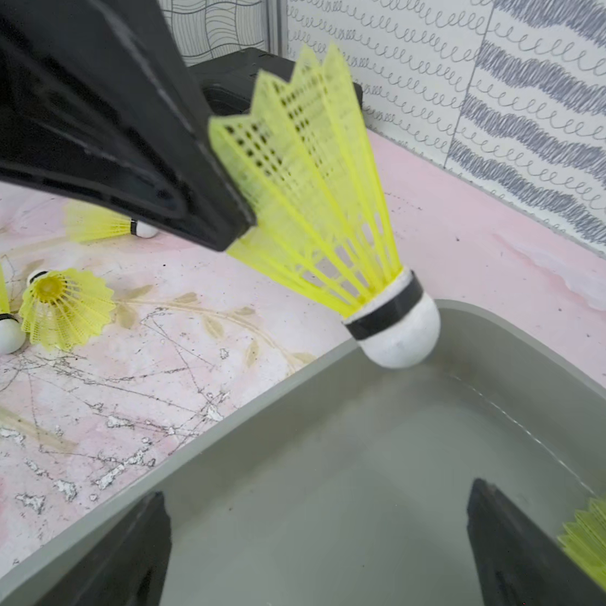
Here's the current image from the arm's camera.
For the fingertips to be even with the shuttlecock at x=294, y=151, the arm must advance 3 centimetres.
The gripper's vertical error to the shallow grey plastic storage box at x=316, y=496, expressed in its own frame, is 12 centimetres down.
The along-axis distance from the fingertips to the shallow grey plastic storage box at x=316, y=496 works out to 10 centimetres.
